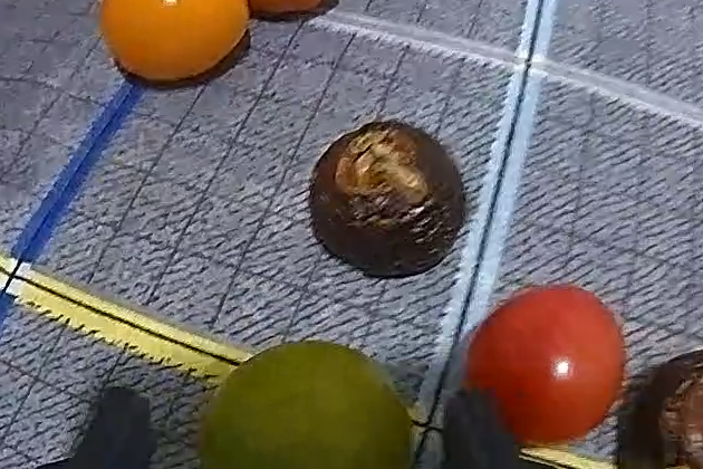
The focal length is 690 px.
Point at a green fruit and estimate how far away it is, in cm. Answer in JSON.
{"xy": [307, 434], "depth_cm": 10.1}
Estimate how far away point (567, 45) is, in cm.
18.9
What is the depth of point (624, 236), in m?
0.15
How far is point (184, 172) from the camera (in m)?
0.17
